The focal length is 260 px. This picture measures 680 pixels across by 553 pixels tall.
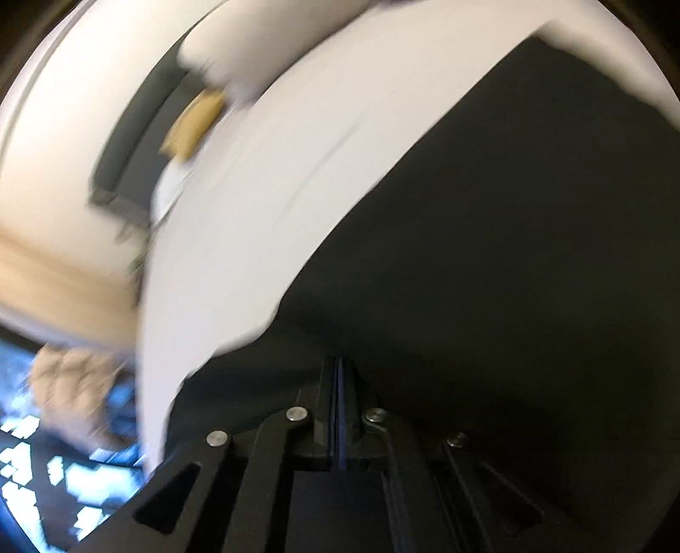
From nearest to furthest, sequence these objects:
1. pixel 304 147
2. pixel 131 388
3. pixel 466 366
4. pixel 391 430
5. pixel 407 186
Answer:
1. pixel 391 430
2. pixel 466 366
3. pixel 407 186
4. pixel 304 147
5. pixel 131 388

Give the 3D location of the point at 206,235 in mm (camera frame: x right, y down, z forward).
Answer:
(-226, -97, 388)

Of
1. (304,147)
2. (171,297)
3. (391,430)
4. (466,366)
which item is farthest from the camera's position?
(171,297)

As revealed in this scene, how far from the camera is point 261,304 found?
0.219 metres

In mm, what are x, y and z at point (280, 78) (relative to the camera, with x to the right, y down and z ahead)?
(-166, -582, 520)

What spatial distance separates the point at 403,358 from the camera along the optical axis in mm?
127

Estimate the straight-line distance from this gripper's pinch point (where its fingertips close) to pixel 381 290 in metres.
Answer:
0.046

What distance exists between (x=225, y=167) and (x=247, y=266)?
1.152 feet

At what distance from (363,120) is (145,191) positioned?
5.432 ft

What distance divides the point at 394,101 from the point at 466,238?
164mm

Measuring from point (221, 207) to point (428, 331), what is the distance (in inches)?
15.15

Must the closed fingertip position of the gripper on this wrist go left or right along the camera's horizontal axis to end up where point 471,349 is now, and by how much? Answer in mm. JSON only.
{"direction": "right", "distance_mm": 60}

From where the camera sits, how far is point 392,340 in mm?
134

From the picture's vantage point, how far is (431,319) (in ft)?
0.415

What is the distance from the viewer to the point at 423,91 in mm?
172

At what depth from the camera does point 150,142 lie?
1038 mm

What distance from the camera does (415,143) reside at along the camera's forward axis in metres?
0.157

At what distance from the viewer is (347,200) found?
18.7 centimetres

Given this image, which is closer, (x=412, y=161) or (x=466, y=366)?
(x=466, y=366)

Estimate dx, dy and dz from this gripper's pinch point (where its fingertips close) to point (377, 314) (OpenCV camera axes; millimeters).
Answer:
(18, -25, 13)

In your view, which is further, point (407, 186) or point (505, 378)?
point (407, 186)

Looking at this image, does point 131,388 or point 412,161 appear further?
point 131,388

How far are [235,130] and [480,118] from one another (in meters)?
0.680

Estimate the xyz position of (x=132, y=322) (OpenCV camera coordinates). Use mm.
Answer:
(-1405, 195, 1342)

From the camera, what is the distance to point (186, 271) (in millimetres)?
412

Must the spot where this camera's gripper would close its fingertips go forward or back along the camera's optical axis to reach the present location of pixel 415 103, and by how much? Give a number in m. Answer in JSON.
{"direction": "forward", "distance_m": 0.043}

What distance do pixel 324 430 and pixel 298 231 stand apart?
0.557 ft
